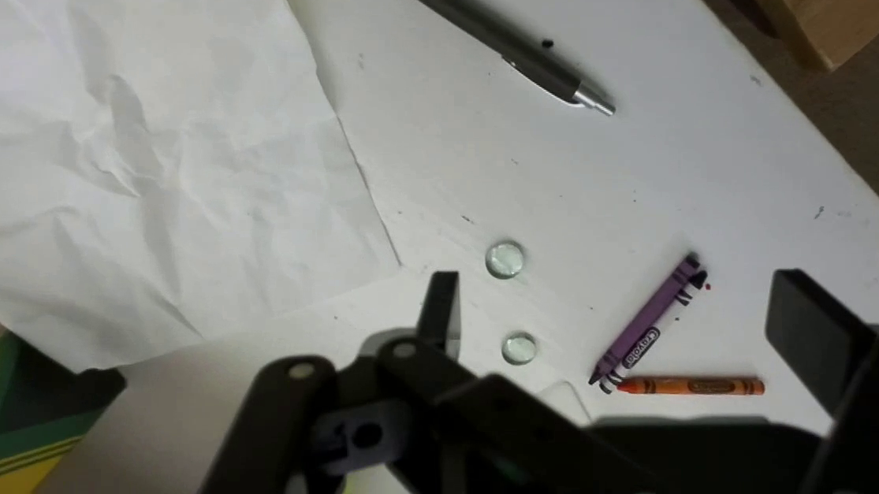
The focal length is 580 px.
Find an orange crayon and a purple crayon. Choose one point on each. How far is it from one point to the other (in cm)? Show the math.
Orange crayon: at (693, 386), depth ≈ 33.6 cm
Purple crayon: at (646, 317), depth ≈ 31.8 cm
Offset across the image ≈ 5.4 cm
Depth offset = 33.6 − 31.8 = 1.8 cm
Distance = √(offset across the image² + depth offset²) = √(5.4² + 1.8²) = 5.7 cm
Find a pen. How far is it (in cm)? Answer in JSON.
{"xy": [497, 28], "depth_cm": 26.2}
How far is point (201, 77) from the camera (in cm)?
25.7
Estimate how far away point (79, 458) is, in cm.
31.5
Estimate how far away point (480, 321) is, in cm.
31.5
